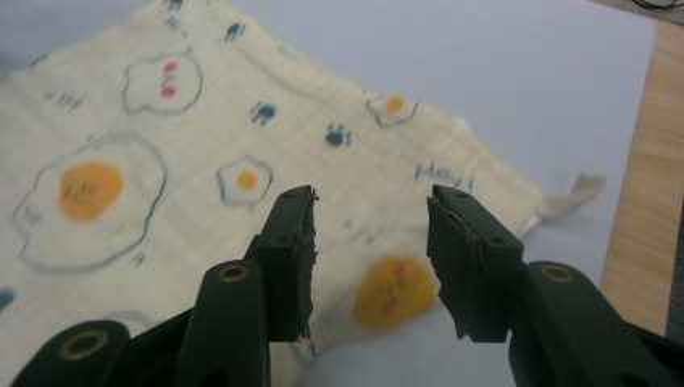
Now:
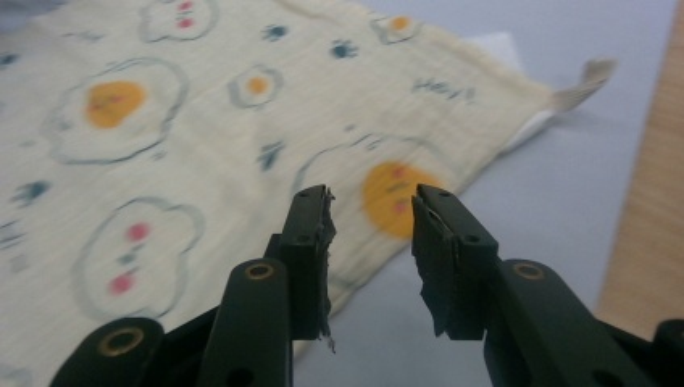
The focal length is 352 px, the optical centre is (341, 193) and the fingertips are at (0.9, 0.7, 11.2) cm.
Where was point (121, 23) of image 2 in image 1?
[102, 85]
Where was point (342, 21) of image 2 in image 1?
[335, 102]
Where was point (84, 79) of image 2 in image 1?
[60, 157]
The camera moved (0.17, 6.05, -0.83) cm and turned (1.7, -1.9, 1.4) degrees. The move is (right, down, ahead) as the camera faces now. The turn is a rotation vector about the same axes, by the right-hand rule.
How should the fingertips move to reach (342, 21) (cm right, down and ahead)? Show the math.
Match in image 1: (335, 102)
Lens distortion: small
Without the rotation = (335, 102) rotated by (-1.7, 1.9, -1.4) degrees = (345, 113)
Shift in y = 113 − 21 = 92 px
Pixels from centre = 113 − 193 = -80 px
Depth = (focal length × move down − pixels from centre × move ahead) / shift = (352 × 6.05 − (-80) × (-0.83)) / 92 = (2129.6 − 66.4) / 92 = 2063.2 / 92 = 22.4 cm
Right of the camera = (x − centre x) × depth / focal length = (342 − 341) × 22.4 / 352 = 0.1 cm
Down from the camera = (y − centre y) × depth / focal length = (21 − 193) × 22.4 / 352 = -10.9 cm
From the fingertips = (right, down, depth) − fingertips = (0.1, -10.9, 22.4) − (0.9, 0.7, 11.2) = (-0.8, -11.6, 11.2) cm
Would closing now pinch that exact spot? no
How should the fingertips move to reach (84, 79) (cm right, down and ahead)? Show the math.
Match in image 1: (60, 157)
Lens distortion: small
Without the rotation = (60, 157) rotated by (-1.7, 1.9, -1.4) degrees = (79, 175)
Shift in y = 175 − 79 = 96 px
Pixels from centre = 175 − 193 = -18 px
Depth = (focal length × move down − pixels from centre × move ahead) / shift = (352 × 6.05 − (-18) × (-0.83)) / 96 = (2129.6 − 14.94) / 96 = 2114.66 / 96 = 22.0 cm
Right of the camera ≈ -16.2 cm
Down from the camera ≈ -7.2 cm
From the fingertips = (right, down, depth) − fingertips = (-16.2, -7.2, 22.0) − (0.9, 0.7, 11.2) = (-17.1, -7.9, 10.8) cm
Would closing now pinch that exact spot? no
